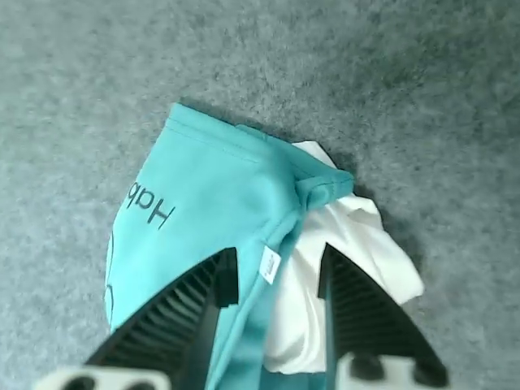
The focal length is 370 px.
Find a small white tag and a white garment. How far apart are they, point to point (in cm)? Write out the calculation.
Small white tag: pixel (270, 264), depth ≈ 17.6 cm
White garment: pixel (347, 223), depth ≈ 20.8 cm
Offset across the image ≈ 4.8 cm
Depth offset = 20.8 - 17.6 = 3.2 cm
Distance = √(offset across the image² + depth offset²) = √(4.8² + 3.2²) = 5.8 cm
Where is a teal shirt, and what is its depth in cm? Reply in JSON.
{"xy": [219, 186], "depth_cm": 22.2}
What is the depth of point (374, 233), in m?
0.206
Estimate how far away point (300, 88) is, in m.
0.229
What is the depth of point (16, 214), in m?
0.316
